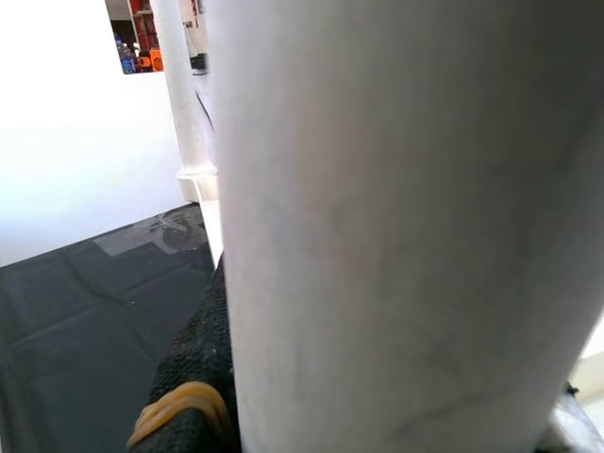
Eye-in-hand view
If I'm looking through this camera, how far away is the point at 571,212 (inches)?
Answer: Approximately 1.9 in.
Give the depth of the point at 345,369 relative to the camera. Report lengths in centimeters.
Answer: Approximately 6.0 cm.
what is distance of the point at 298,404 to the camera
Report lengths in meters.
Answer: Approximately 0.066 m.
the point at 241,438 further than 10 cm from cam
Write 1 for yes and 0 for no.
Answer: 0
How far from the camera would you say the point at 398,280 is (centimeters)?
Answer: Approximately 5.3 cm.
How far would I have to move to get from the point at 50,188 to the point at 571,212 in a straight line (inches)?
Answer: Approximately 43.2 in.
